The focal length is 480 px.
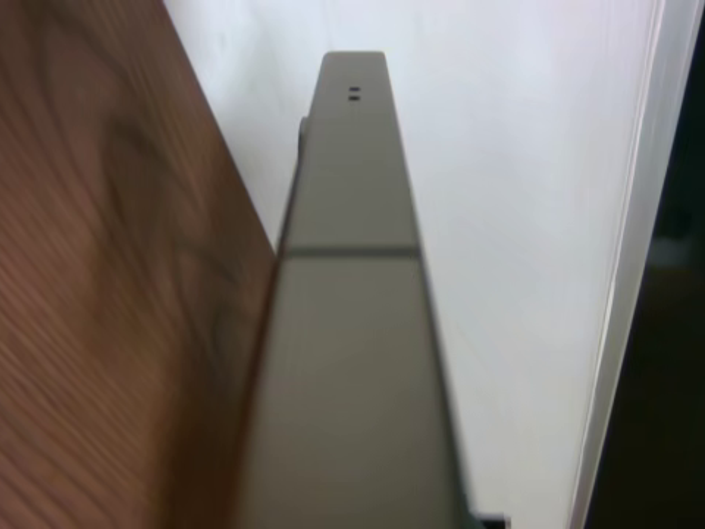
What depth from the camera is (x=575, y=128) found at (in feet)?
1.091

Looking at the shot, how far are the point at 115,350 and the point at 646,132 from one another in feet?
1.413

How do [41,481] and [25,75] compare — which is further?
[41,481]

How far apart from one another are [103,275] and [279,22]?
0.235 metres

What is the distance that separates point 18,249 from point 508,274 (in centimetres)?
38.9

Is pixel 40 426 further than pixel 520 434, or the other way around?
pixel 520 434

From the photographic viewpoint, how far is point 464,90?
0.341 metres

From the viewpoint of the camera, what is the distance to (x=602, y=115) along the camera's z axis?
0.319 metres

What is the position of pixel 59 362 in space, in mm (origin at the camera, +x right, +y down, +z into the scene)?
(-213, 71, 351)

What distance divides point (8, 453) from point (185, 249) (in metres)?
0.200

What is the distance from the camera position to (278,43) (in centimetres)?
36.9

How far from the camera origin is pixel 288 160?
1.484 feet

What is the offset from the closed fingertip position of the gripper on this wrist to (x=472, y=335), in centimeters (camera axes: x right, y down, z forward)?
(13.2, 4.6, 43.5)

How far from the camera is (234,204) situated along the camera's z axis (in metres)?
0.490

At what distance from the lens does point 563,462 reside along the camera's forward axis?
658 millimetres

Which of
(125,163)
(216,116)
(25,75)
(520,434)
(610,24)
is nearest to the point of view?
(610,24)

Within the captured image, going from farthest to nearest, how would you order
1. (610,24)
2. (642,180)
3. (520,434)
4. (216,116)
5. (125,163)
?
1. (520,434)
2. (216,116)
3. (125,163)
4. (642,180)
5. (610,24)

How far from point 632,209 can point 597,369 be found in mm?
212

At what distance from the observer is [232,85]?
0.418 metres

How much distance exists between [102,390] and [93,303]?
73 millimetres

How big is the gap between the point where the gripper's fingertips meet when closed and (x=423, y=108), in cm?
31.3

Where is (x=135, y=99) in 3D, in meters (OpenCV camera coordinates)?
(-0.169, -0.129, 0.376)

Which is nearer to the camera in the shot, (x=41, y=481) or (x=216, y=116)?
(x=41, y=481)

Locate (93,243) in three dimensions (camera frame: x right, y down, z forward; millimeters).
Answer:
(-194, -16, 362)

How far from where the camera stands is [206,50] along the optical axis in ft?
1.322

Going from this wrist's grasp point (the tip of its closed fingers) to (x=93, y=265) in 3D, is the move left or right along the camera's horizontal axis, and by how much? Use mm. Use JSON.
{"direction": "left", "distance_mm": 197}

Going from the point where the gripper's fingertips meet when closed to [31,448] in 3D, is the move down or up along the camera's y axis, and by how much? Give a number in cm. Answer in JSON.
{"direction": "down", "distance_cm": 9.6}
